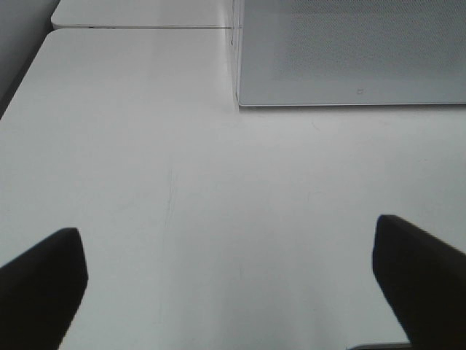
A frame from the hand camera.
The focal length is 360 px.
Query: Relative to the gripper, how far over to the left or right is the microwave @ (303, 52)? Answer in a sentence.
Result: Seen from the wrist camera, the microwave @ (303, 52) is offset from the fingertips by 9.9 centimetres right.
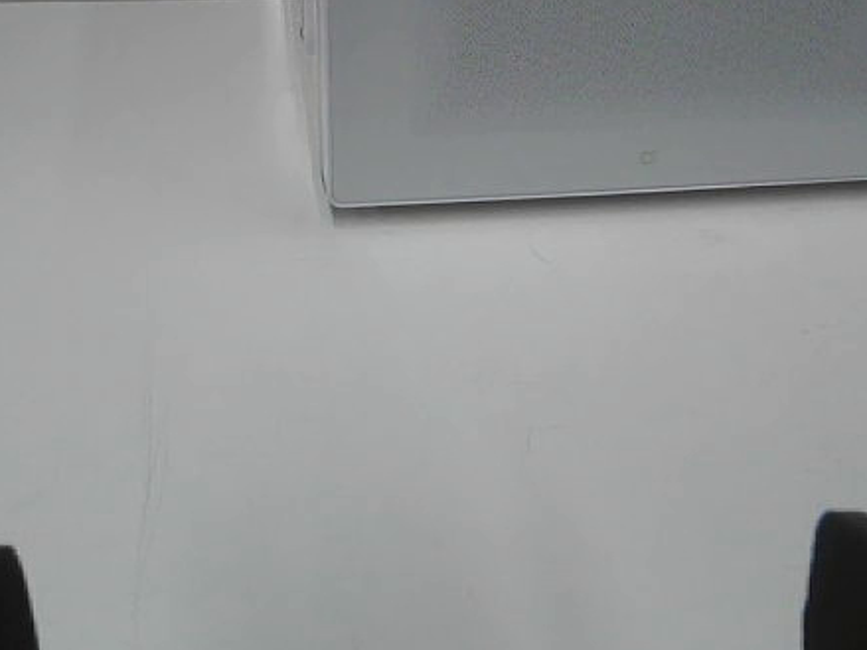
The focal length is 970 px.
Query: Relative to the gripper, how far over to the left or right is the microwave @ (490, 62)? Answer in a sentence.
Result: Seen from the wrist camera, the microwave @ (490, 62) is offset from the fingertips by 3.6 centimetres right.
